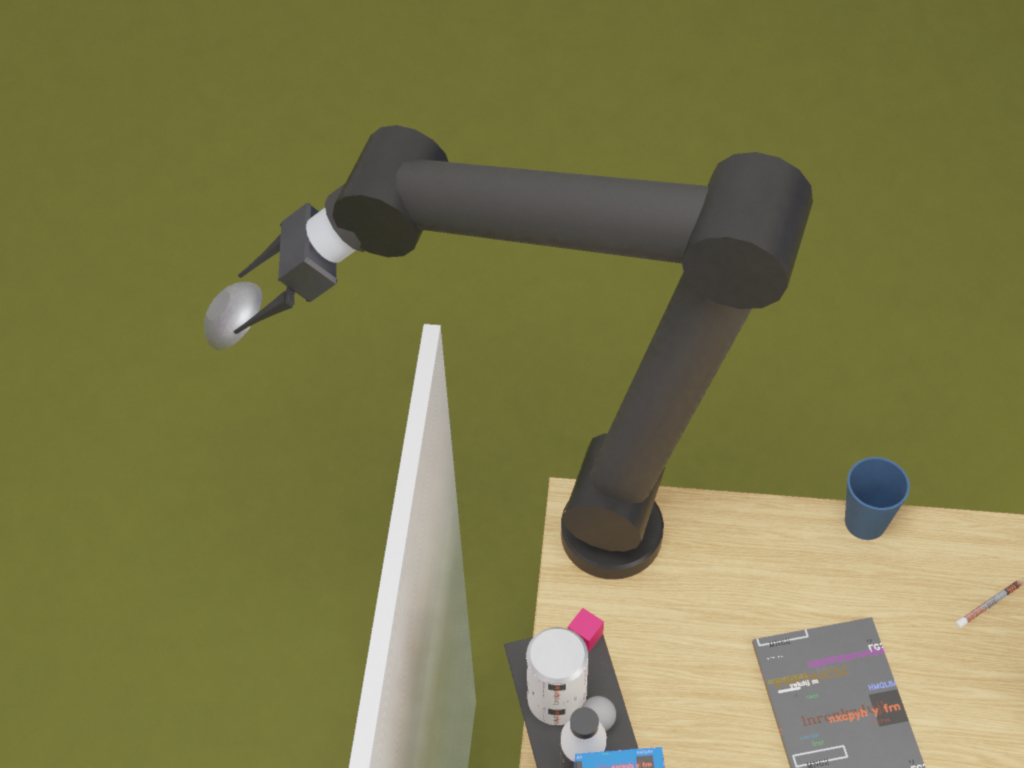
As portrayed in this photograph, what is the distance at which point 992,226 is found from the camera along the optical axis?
11.279 ft

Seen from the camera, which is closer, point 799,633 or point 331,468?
point 799,633

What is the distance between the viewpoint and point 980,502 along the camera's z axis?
9.986 ft

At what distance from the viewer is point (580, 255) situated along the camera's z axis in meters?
3.414

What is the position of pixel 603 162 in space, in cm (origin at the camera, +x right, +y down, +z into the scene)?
(20.8, -50.3, 356.7)

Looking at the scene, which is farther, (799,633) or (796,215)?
(799,633)

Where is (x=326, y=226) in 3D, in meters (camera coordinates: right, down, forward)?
(-0.215, -0.182, 1.820)

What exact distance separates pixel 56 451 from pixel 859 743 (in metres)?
1.850

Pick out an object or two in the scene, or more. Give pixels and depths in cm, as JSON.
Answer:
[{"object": "block", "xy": [587, 627], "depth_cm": 180.2}, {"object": "bottle", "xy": [581, 736], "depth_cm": 161.5}]

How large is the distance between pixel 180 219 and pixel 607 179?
2.072m

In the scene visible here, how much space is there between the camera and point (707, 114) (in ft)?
11.962

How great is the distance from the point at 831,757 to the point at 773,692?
0.344ft

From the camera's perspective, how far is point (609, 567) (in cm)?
202.5

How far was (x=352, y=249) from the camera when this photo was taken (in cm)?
183.7

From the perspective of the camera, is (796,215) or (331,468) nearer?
(796,215)

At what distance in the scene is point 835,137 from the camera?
11.801 feet

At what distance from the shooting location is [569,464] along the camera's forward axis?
3.111 meters

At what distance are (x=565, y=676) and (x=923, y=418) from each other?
169.2 centimetres
